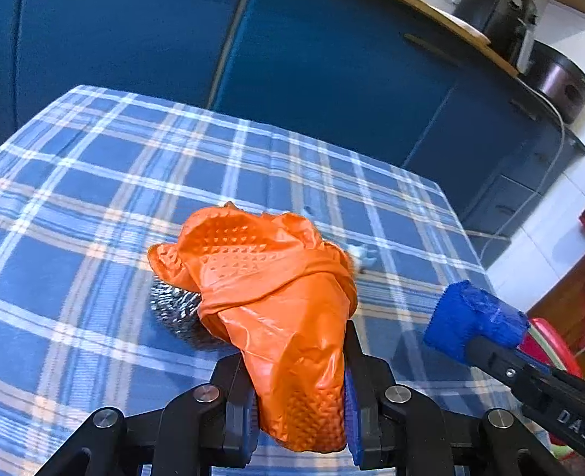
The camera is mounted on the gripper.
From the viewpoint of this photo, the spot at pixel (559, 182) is 39.1 inches away.
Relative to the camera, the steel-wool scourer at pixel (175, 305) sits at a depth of 6.5 inches.
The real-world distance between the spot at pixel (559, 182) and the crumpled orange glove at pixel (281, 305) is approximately 54.6 inches.
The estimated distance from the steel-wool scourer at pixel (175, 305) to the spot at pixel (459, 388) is 8.6 inches.
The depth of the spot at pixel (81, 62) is 16.4 inches.
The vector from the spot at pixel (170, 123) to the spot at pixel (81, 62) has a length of 10.7 inches.
